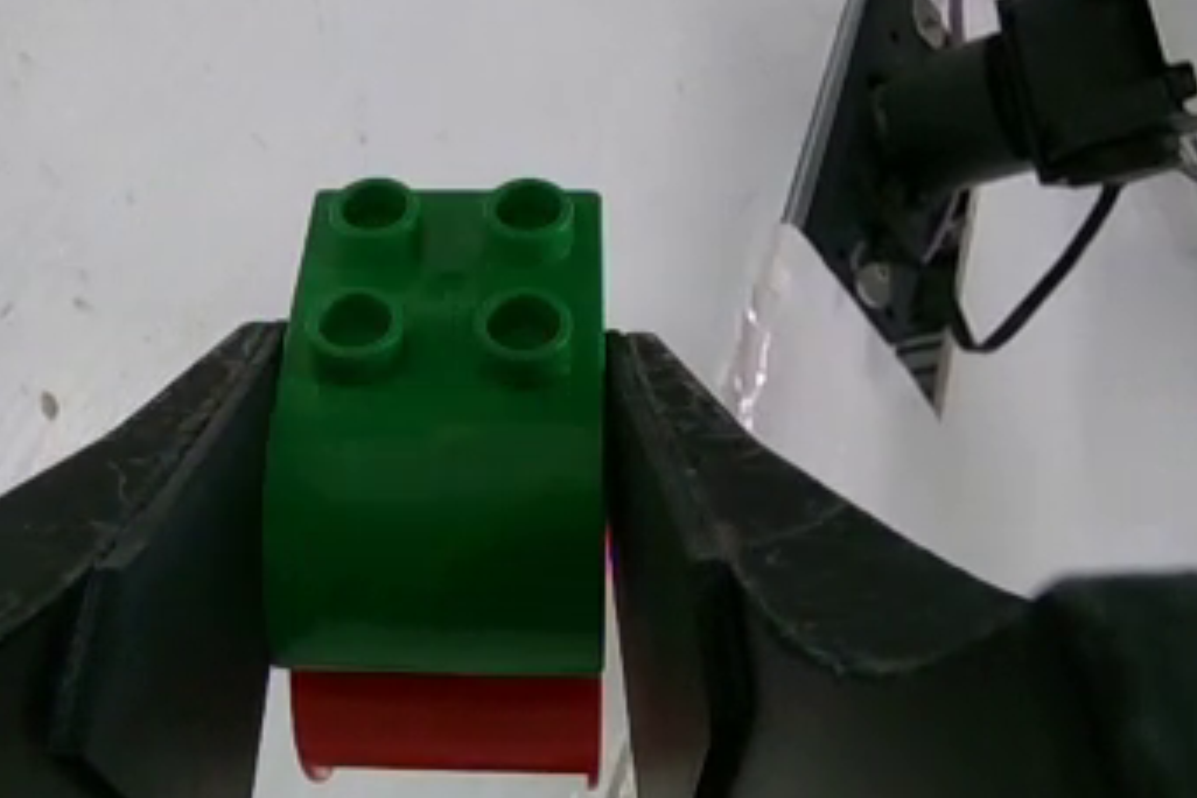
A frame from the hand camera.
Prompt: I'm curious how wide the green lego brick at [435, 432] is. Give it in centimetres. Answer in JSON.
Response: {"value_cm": 3.1}

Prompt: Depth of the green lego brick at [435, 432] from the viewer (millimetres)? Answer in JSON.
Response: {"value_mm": 126}

